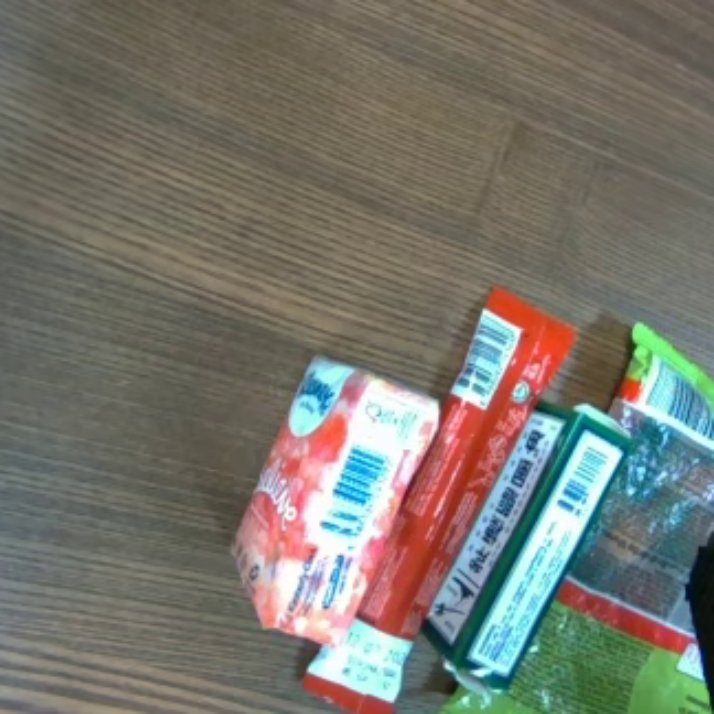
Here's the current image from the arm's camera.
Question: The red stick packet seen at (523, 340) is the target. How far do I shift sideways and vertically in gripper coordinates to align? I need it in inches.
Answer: 2.6 in right, 1.8 in down

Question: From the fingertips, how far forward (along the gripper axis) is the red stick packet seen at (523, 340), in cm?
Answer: 15.4 cm

